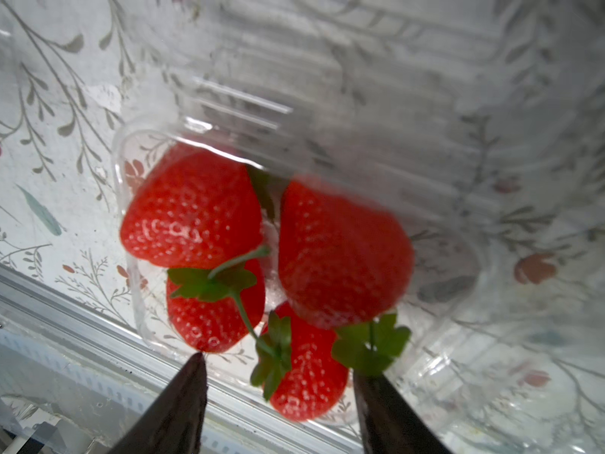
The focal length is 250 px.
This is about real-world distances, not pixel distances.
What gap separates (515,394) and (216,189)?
15.5 centimetres

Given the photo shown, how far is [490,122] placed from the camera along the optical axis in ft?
0.242

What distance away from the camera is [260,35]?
7.2cm

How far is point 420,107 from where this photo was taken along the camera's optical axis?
74 millimetres

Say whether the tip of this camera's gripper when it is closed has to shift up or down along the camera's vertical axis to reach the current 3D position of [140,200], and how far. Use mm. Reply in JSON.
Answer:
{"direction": "up", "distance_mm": 57}

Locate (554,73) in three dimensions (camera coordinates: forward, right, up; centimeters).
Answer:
(6.7, 6.1, 3.5)

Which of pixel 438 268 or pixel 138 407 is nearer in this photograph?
pixel 438 268

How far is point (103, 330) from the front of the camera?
0.179 meters

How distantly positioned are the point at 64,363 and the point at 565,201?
0.350 m

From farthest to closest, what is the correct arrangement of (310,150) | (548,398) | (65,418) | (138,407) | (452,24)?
(65,418) > (138,407) > (548,398) > (310,150) > (452,24)

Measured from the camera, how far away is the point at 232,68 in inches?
3.03

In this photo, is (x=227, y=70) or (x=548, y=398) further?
(x=548, y=398)

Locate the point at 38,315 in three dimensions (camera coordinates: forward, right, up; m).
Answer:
(0.186, -0.210, -0.066)

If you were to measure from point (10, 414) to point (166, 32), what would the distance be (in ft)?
2.030

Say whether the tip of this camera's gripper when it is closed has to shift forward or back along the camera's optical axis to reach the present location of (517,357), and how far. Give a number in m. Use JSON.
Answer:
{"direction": "forward", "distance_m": 0.018}

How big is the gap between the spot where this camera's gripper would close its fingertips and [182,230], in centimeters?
6.0

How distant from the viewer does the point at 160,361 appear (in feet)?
0.598

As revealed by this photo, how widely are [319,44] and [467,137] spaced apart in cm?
4.9

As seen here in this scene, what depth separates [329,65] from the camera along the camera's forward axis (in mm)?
73

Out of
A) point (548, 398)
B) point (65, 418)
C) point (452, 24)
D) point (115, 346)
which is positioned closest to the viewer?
point (452, 24)

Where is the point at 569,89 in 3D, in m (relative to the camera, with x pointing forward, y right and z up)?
(0.068, 0.065, 0.032)

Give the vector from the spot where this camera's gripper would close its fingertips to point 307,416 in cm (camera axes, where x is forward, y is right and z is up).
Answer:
(0.5, 0.9, -2.0)

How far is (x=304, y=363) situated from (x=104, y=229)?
0.116m

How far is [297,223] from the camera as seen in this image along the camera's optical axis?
3.13 inches

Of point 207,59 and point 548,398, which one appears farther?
point 548,398

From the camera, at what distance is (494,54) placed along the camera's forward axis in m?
0.066
